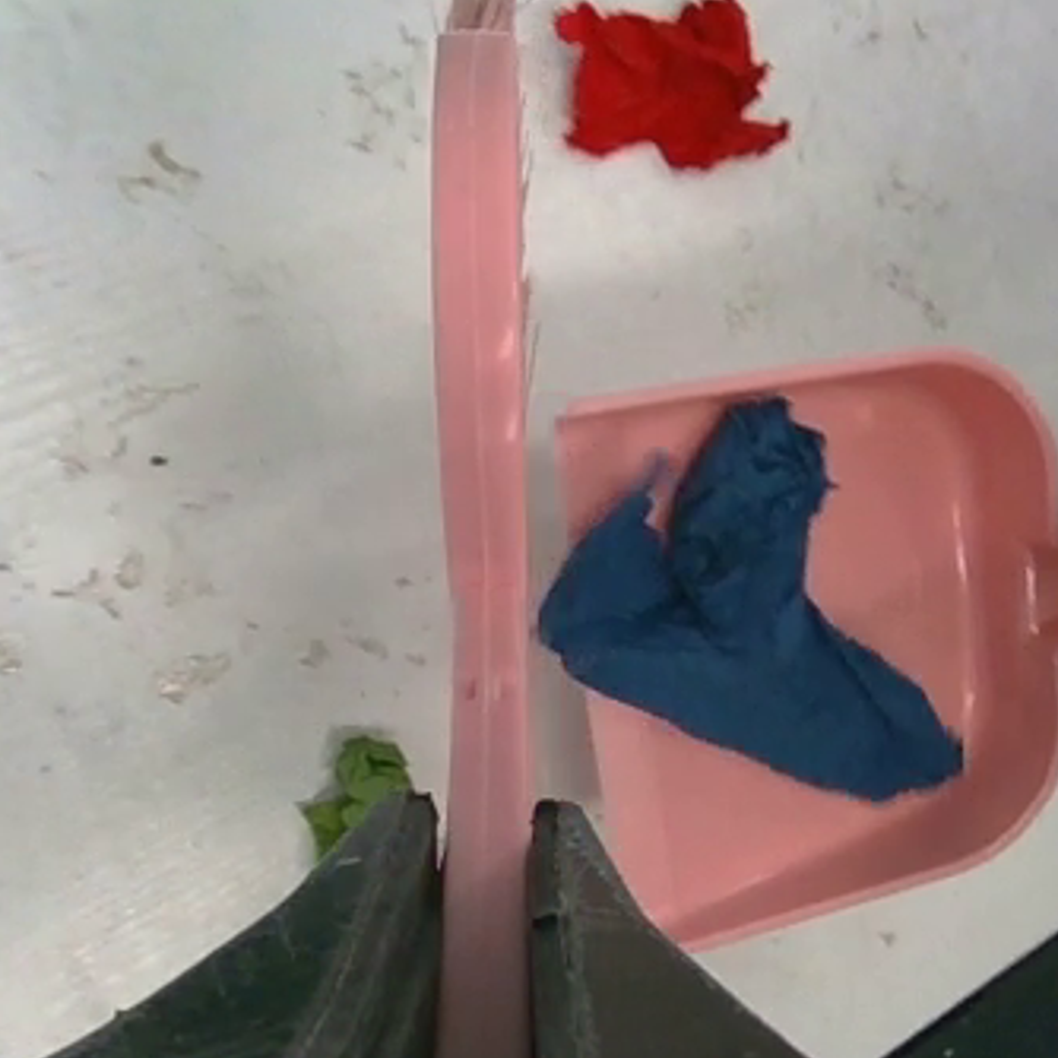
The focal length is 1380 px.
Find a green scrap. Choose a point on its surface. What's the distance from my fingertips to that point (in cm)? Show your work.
Where the fingertips would meet: pixel (486, 822), depth ≈ 14.9 cm
Green scrap: pixel (369, 758), depth ≈ 39.4 cm
Ahead = object depth - fingertip depth = 39.4 - 14.9 = 24.5 cm
Right of the fingertips ≈ -4.2 cm
Down from the fingertips ≈ 0.9 cm
Straight-line distance = √(ahead² + right² + down²) = √(24.5² + (-4.2)² + 0.9²) = 24.9 cm
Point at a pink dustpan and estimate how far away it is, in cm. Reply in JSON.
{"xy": [958, 578], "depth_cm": 37.2}
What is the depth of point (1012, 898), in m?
0.49
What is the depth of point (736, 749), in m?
0.35
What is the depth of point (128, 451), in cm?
36.3
